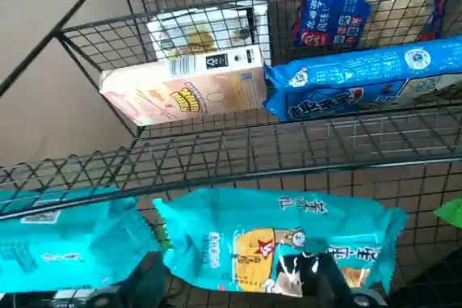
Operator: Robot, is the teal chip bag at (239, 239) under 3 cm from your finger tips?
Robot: yes
